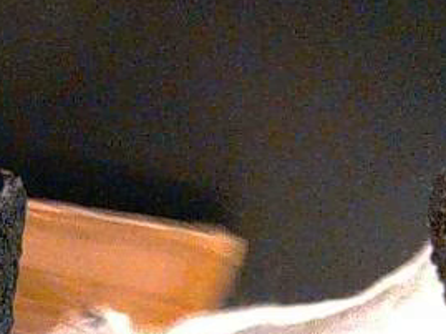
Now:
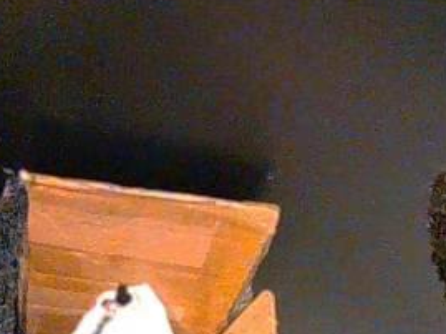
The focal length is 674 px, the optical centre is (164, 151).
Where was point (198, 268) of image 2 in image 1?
[167, 297]
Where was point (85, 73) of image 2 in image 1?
[69, 109]
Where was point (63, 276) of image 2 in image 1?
[44, 301]
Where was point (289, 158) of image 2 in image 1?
[251, 195]
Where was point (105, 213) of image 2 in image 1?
[83, 238]
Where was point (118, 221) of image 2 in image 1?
[95, 247]
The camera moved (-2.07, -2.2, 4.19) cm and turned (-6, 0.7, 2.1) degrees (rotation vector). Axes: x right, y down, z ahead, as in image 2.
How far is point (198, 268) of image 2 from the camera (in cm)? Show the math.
Match in image 1: (167, 297)
Lens distortion: small
With the camera's turn undone = (167, 297) rotated by (6, -0.7, -2.1) degrees = (163, 224)
Parallax in y = 224 − 268 = -44 px
Pixels from centre = 224 − 151 = 73 px
Depth = (focal length × move down − pixels from centre × move ahead) ÷ parallax = (674 × (-2.2) − 73 × 4.19) ÷ (-44) = (-1482.8 − 305.87) ÷ (-44) = -1788.67 ÷ (-44) = 40.7 cm
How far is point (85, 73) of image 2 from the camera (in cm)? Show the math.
Match in image 1: (69, 109)
Lens distortion: small
With the camera's turn undone = (69, 109) rotated by (6, -0.7, -2.1) degrees = (57, 41)
Parallax in y = 41 − 73 = -32 px
Pixels from centre = 41 − 151 = -110 px
Depth = (focal length × move down − pixels from centre × move ahead) ÷ parallax = (674 × (-2.2) − (-110) × 4.19) ÷ (-32) = (-1482.8 − (-460.9)) ÷ (-32) = -1021.9 ÷ (-32) = 31.9 cm
